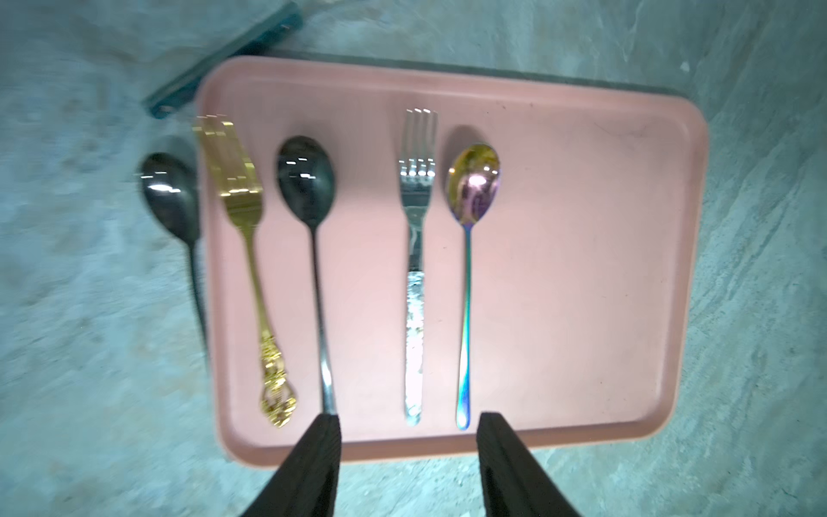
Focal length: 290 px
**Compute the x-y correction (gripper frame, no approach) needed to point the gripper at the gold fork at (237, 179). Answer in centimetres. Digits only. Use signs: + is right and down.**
[-12.2, -4.3]

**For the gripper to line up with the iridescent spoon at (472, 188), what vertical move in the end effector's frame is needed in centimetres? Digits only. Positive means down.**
-3.6

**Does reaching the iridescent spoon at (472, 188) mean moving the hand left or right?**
right

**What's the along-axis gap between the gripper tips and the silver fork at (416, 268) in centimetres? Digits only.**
13.9

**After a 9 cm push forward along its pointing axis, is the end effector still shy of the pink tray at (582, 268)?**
Yes.

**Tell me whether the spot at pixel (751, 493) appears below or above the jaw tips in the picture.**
Below.

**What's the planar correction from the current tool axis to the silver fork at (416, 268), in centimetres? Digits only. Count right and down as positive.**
[0.6, 2.0]

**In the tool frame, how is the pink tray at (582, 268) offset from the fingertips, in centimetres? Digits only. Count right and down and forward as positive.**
[14.9, 3.0, 15.6]

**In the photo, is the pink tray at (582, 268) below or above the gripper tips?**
Above.

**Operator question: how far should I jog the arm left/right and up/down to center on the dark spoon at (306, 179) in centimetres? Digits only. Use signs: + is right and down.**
[-7.0, -4.5]

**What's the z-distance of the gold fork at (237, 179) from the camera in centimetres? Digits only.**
20.5

